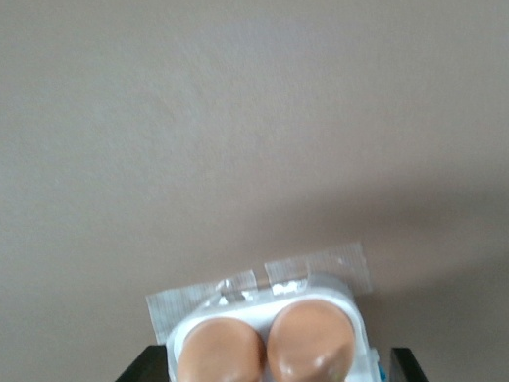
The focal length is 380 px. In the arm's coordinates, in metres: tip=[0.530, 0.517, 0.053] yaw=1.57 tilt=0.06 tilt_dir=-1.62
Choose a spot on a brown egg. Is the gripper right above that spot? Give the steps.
Brown egg: pixel (221, 360)
Spot straight below the gripper: (285, 343)
Gap right in the picture ≈ -0.028 m
Gap up in the picture ≈ -0.004 m
Picture right, in the arm's axes = (cos(yaw), sin(yaw)) = (cos(1.57), sin(1.57)) = (0.001, 1.000)
Picture up, in the arm's axes = (-sin(yaw), cos(yaw)) = (-1.000, 0.001)
Move = gap right × picture right + gap up × picture up = -0.028 × (0.001, 1.000) + (-0.004) × (-1.000, 0.001) = (0.004, -0.028) m
Target = tip + move = (0.530, 0.517) + (0.004, -0.028) = (0.534, 0.489) m
Distance to move = √(0.004² + (-0.028)²) = 0.028 m
Lined up (within 0.02 m)? 0.028 ≥ 0.02, so no
